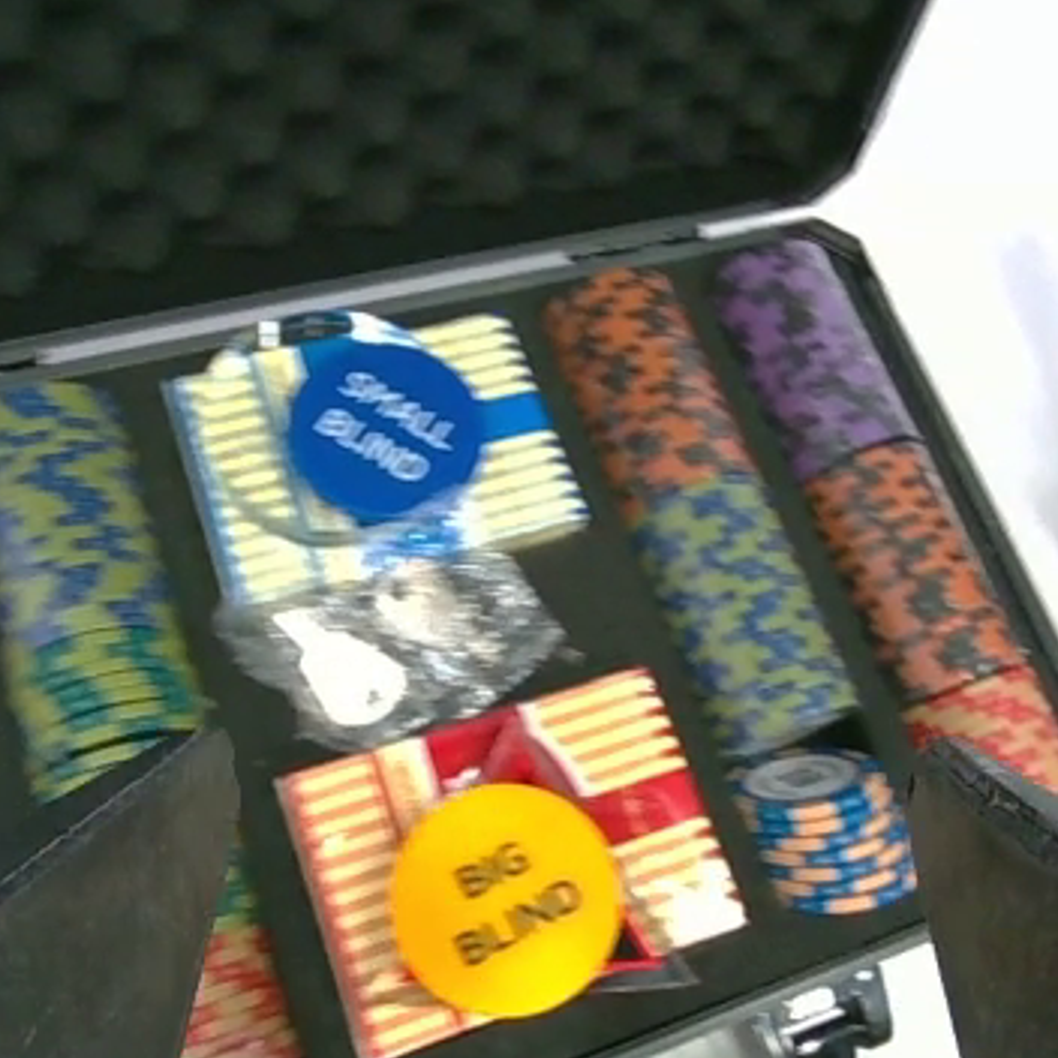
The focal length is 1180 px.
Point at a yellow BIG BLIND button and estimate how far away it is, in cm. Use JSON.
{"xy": [506, 903], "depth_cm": 24.7}
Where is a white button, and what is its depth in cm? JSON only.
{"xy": [359, 695], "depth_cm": 27.4}
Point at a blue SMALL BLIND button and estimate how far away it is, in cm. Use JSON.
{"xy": [383, 425], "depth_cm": 28.4}
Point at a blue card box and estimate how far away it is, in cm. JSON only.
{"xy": [524, 485], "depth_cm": 29.9}
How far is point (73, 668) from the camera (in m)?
0.26
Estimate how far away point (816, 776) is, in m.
0.29
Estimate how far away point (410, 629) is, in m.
0.28
